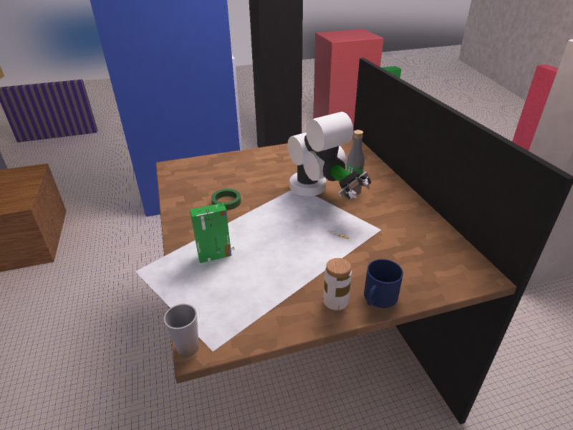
please estimate depth for the box near column 211, row 232
Reply in plain English. -> The box near column 211, row 232 sits 114 centimeters from the camera.
More than 170 centimeters between the camera and the mug near column 381, row 289? True or false? -> False.
How much is the distance from the point at column 360, row 135 to the point at column 274, row 203? Reply in plain English. -> Going straight from the point at column 360, row 135 to the point at column 274, row 203 covers 37 centimeters.
The point at column 274, row 203 or the cup near column 185, row 334, farther from camera? Reply in plain English. -> Between the point at column 274, row 203 and the cup near column 185, row 334, the more distant from the lens is the point at column 274, row 203.
What's the camera's distance to the jar near column 336, row 284? Reply in plain English. -> The range from the camera to the jar near column 336, row 284 is 98 centimeters.
